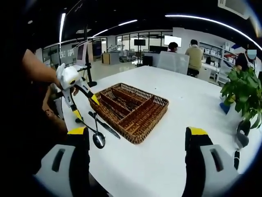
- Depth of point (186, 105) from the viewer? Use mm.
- The depth is 431 mm.
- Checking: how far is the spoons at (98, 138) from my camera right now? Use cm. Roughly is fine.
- Depth: 26 cm.
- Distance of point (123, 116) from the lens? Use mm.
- Roughly 369 mm.
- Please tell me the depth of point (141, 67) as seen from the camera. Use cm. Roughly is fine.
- Roughly 118 cm from the viewpoint.
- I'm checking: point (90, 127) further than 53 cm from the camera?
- no
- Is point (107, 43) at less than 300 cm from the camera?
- no
